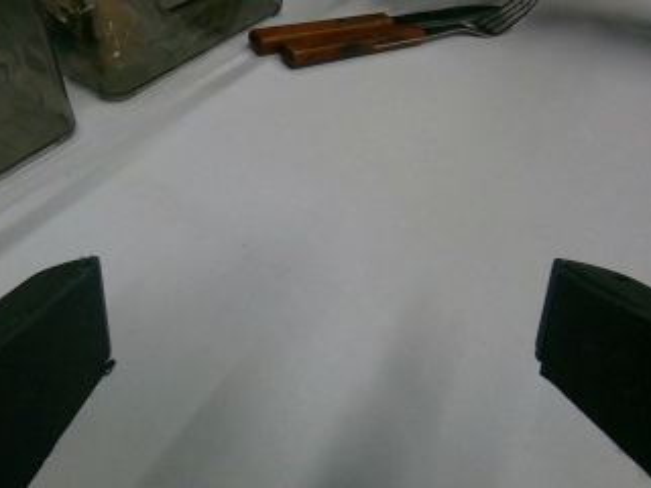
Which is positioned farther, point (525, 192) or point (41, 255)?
point (525, 192)

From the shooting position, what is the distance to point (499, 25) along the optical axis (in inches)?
12.70

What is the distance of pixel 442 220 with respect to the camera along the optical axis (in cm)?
18.8

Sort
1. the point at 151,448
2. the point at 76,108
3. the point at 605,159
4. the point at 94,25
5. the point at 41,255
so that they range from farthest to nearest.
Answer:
1. the point at 605,159
2. the point at 76,108
3. the point at 94,25
4. the point at 41,255
5. the point at 151,448

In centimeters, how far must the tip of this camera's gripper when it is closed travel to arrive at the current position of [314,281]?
4.4

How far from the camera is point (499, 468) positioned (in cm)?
12.6

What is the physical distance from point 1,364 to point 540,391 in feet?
0.476

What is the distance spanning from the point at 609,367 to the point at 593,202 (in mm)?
160

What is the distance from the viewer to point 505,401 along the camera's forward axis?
0.140 meters

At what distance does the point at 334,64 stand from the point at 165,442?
0.220 meters

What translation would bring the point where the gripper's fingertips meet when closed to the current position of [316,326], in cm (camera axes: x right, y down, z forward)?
(-0.2, 2.1, 3.2)

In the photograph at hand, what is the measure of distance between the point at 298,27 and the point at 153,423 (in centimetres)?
23.0

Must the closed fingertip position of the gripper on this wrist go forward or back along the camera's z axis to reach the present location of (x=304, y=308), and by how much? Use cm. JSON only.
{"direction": "forward", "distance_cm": 3.5}

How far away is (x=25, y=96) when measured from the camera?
0.154 meters

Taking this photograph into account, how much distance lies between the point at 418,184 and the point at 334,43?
0.116 meters

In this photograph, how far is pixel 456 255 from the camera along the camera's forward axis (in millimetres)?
176

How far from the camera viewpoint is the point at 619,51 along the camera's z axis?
1.081 feet

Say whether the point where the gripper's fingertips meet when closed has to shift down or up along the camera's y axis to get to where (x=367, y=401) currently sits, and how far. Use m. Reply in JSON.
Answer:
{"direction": "down", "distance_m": 0.040}

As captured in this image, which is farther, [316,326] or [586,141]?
[586,141]

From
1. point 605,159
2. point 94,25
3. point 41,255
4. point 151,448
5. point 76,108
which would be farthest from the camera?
point 605,159

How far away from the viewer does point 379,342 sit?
5.72 inches

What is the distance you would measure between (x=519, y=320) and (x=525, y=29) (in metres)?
0.263

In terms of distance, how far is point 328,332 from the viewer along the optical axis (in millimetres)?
144

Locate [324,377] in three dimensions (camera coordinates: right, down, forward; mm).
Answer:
(-1, 40, 134)

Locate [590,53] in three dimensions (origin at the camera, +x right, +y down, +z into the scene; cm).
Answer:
(18.2, -13.1, 32.1)

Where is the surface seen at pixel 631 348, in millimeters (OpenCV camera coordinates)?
(47, 16, 73)

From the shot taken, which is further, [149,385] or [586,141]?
[586,141]
